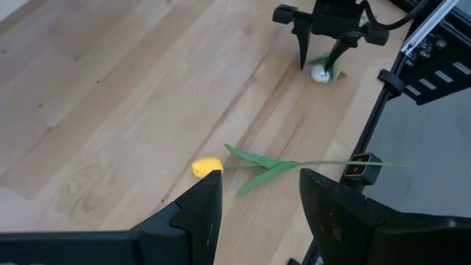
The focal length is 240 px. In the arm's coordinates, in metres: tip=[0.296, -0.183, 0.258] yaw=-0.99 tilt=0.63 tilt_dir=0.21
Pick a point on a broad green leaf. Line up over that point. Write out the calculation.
Broad green leaf: pixel (285, 165)
Going straight down, the gripper lands at: (199, 187)
Gap right in the picture: about 0.139 m
Gap up in the picture: about 0.035 m
Picture right, in the arm's axes = (cos(yaw), sin(yaw)) = (cos(-0.99), sin(-0.99)) = (0.549, -0.836)
Picture up, in the arm's axes = (-sin(yaw), cos(yaw)) = (0.836, 0.549)
Move = gap right * picture right + gap up * picture up = 0.139 * (0.549, -0.836) + 0.035 * (0.836, 0.549) = (0.106, -0.097) m
New position = tip + move = (0.296, -0.183) + (0.106, -0.097) = (0.402, -0.280) m
Distance to move = sqrt(0.106^2 + (-0.097)^2) = 0.144 m
Lined up already (within 0.02 m)? 0.144 >= 0.02, so no
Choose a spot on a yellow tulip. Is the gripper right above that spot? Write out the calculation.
Yellow tulip: pixel (204, 165)
Going straight down, the gripper lands at: (199, 187)
Gap right in the picture: about 0.004 m
Gap up in the picture: about 0.031 m
Picture right, in the arm's axes = (cos(yaw), sin(yaw)) = (cos(-0.99), sin(-0.99)) = (0.549, -0.836)
Picture up, in the arm's axes = (-sin(yaw), cos(yaw)) = (0.836, 0.549)
Move = gap right * picture right + gap up * picture up = 0.004 * (0.549, -0.836) + 0.031 * (0.836, 0.549) = (0.028, 0.014) m
New position = tip + move = (0.296, -0.183) + (0.028, 0.014) = (0.324, -0.169) m
Distance to move = sqrt(0.028^2 + 0.014^2) = 0.031 m
Lined up (within 0.02 m)? 0.031 >= 0.02, so no
